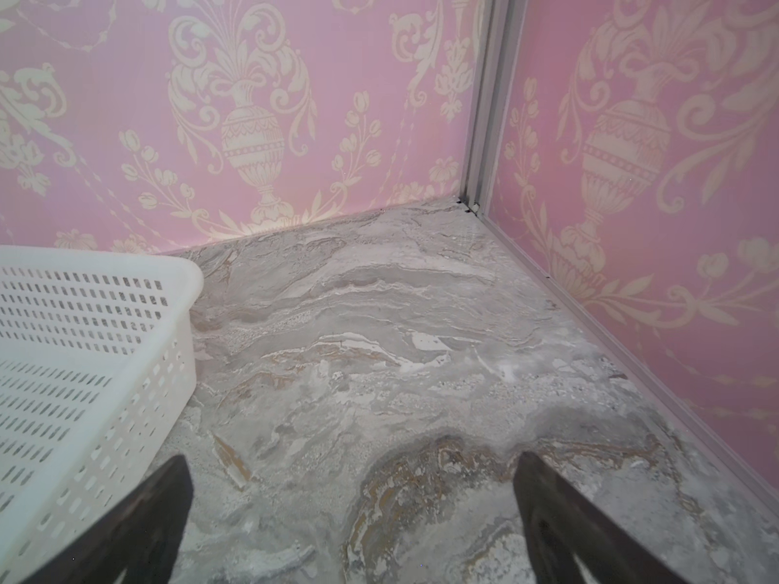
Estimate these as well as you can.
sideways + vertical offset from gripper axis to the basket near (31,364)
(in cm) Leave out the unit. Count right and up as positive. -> -31.8, -12.8
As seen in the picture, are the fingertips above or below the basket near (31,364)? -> below
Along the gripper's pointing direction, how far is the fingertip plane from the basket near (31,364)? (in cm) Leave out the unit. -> 20.2
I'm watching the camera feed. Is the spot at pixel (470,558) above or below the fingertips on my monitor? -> below
